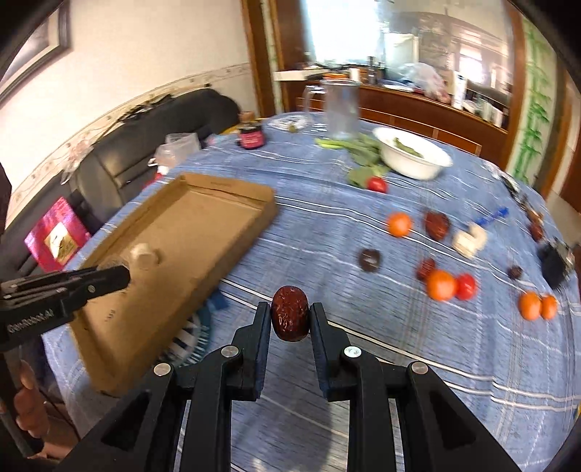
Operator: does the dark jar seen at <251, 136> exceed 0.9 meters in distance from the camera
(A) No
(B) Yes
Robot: A
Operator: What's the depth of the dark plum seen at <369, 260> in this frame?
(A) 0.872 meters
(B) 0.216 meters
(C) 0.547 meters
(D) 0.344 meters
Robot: B
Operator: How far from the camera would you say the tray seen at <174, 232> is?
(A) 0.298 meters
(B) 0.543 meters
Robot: A
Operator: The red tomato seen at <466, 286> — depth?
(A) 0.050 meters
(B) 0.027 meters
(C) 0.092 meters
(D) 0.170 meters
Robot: D
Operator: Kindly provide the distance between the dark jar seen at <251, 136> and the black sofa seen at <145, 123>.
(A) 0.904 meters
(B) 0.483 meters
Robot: A
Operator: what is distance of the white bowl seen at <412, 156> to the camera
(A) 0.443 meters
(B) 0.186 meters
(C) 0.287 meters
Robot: C
